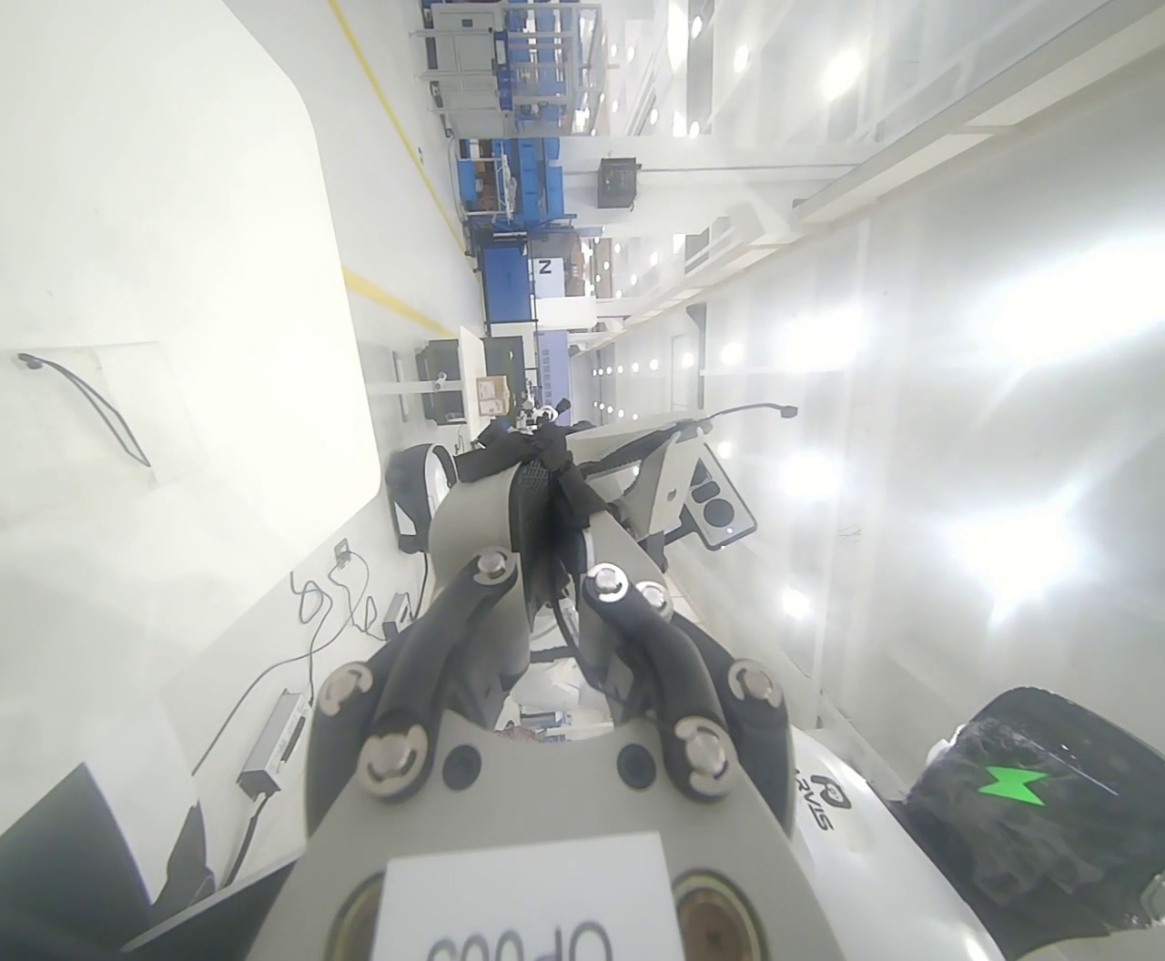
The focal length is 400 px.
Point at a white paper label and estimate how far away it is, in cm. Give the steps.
Position in the image: (596, 899)
Edge pixels: (382, 897), (672, 897)
Apparent size = 672 − 382 = 290 px
Real size ≈ 3.7 cm
Depth = focal length × real size ÷ apparent size = 400 × 3.7 ÷ 290 = 5.1 cm
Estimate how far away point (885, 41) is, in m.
3.674
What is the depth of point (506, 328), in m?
6.424
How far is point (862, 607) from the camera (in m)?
4.168
